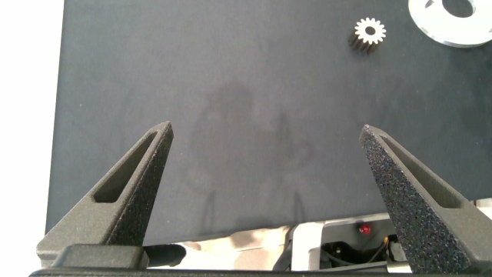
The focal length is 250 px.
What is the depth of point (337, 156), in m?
0.323
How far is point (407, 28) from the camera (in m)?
0.369
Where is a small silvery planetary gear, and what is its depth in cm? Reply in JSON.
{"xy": [367, 34], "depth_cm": 34.4}
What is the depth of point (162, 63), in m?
0.358
